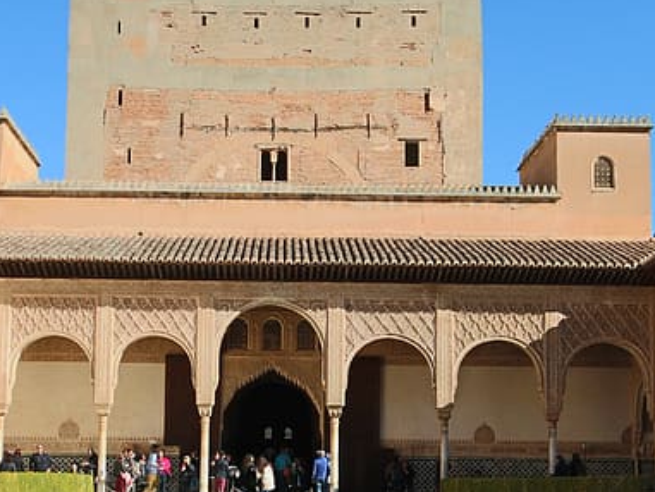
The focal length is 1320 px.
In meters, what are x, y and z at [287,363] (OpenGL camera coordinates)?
(-0.71, -2.12, -23.69)

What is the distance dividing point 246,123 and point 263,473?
9.88 m

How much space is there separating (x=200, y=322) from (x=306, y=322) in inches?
108

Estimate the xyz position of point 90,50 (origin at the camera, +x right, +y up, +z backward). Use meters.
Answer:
(-5.43, 4.44, -30.48)

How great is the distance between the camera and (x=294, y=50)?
3062 centimetres

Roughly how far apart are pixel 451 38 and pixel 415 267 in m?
11.4

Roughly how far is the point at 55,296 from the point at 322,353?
14.8 feet

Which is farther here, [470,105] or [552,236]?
[470,105]

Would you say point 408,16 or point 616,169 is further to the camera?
point 408,16

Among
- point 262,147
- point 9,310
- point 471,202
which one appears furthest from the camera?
point 262,147

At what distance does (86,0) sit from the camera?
101 feet

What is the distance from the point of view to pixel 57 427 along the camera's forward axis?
23218 mm

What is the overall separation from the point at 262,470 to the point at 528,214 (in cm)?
692

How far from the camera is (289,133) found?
97.8ft

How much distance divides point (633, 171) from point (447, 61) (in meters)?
6.99

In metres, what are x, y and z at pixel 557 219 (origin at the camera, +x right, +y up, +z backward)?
(4.29, 0.48, -24.94)

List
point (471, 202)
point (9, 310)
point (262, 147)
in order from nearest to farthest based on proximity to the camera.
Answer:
point (9, 310)
point (471, 202)
point (262, 147)

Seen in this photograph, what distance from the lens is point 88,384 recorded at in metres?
23.2

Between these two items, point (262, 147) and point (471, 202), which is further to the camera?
point (262, 147)

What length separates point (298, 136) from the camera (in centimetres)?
2980

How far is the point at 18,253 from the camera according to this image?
20.9 metres

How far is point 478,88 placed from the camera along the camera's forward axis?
1207 inches

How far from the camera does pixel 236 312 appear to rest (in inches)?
839
